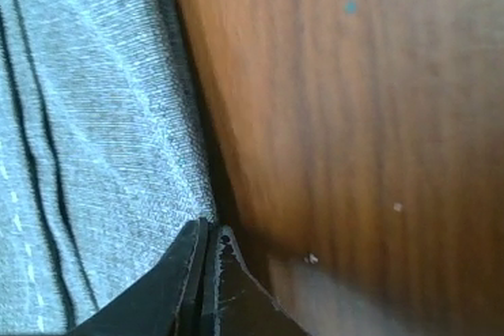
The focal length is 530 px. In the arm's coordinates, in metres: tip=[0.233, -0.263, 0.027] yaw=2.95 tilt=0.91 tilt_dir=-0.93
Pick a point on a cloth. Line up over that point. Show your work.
Cloth: at (48, 42)
Going straight down, the gripper lands at: (238, 223)
Error right in the picture: about -0.083 m
Error up in the picture: about 0.048 m
Picture right, in the arm's axes = (cos(yaw), sin(yaw)) = (cos(2.95), sin(2.95)) = (-0.982, 0.190)
Picture up, in the arm's axes = (-sin(yaw), cos(yaw)) = (-0.190, -0.982)
Move = error right * picture right + error up * picture up = -0.083 * (-0.982, 0.190) + 0.048 * (-0.190, -0.982) = (0.072, -0.063) m
New position = tip + move = (0.233, -0.263) + (0.072, -0.063) = (0.305, -0.326) m
Distance to move = sqrt(0.072^2 + (-0.063)^2) = 0.096 m
Lined up already (within 0.02 m)? 0.096 >= 0.02, so no
